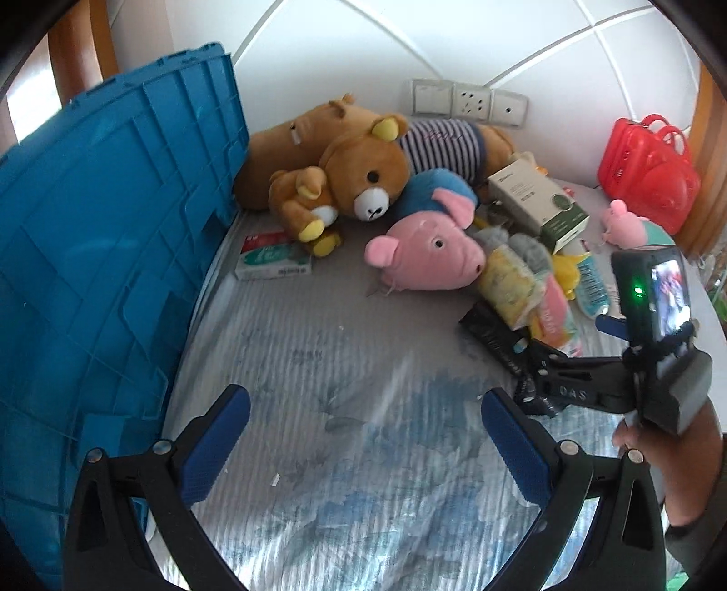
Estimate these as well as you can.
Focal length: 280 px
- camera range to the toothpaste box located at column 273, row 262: 35.3 cm.
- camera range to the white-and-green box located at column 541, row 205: 29.9 cm.
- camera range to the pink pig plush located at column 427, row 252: 27.0 cm.
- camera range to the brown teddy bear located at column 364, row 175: 28.3 cm.
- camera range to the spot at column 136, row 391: 16.1 cm.
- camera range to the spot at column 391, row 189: 30.6 cm.
